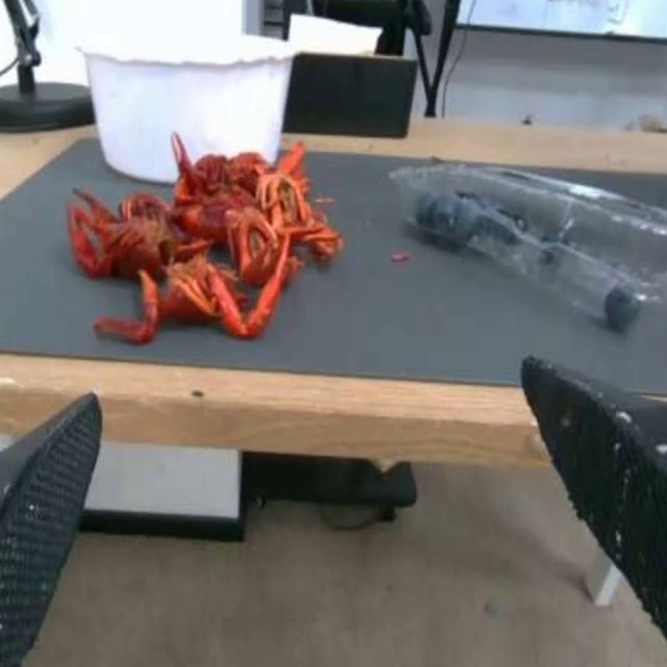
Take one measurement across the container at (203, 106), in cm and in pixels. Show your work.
True size: about 18.7 cm
Endpoints: (95, 110), (285, 103)
Size in the image = sqrt((285 - 95)^2 + (110 - 103)^2) = 190 px
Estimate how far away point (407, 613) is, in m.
1.085
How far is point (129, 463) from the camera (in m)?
1.142
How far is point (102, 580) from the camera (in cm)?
111.8
